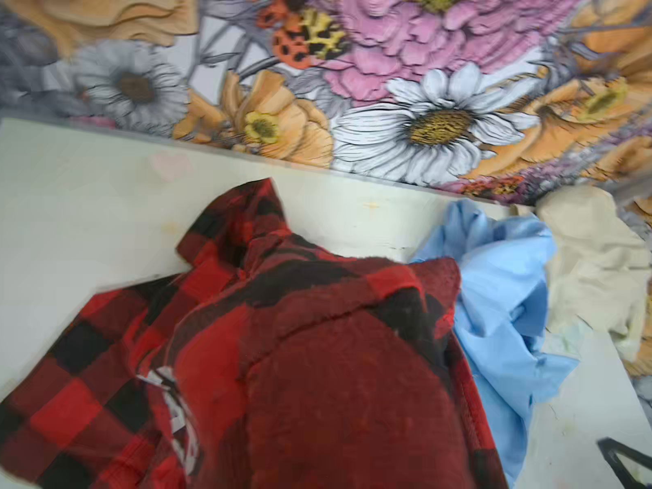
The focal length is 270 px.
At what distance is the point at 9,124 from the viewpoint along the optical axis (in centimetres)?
33.0

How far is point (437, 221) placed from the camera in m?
0.557

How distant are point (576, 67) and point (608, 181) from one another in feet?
1.448

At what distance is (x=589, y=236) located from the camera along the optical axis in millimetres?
598

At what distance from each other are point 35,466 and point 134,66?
0.392 metres

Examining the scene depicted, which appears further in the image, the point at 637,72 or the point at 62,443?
the point at 637,72

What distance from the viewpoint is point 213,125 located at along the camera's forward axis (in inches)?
16.22

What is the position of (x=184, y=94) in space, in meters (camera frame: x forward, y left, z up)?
(0.364, 0.192, 0.190)

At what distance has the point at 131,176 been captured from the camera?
36.3 centimetres

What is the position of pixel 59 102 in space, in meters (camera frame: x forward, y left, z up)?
(0.355, 0.356, 0.177)

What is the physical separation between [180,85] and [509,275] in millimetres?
513

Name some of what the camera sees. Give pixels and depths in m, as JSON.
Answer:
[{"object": "cream-beige cloth", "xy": [591, 258], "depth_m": 0.572}]

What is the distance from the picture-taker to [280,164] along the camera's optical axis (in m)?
0.466

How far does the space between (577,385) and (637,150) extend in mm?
457

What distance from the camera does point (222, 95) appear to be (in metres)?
0.369

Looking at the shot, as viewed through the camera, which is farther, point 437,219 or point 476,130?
point 437,219

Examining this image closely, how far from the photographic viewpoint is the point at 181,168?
0.394 m

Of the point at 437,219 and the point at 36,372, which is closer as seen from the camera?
the point at 36,372
